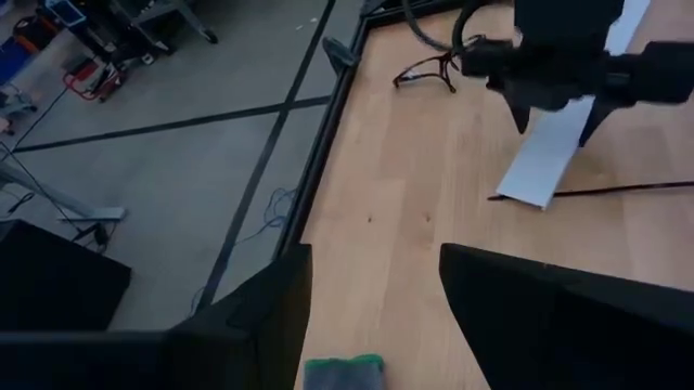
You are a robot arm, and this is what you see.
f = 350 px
Of point (71, 167) and point (338, 29), the lower depth value goes to point (338, 29).
Between point (492, 300) and point (352, 172), the distance is 1.3 ft.
Between point (492, 300) and point (352, 172), the more distant from the lens is point (352, 172).
Point (148, 95) has a depth from the camera of 10.0 ft.
The nearer to the camera, of point (249, 89) and point (138, 20), is point (249, 89).
Straight-line distance, point (338, 29) to point (249, 89): 2.4 ft.
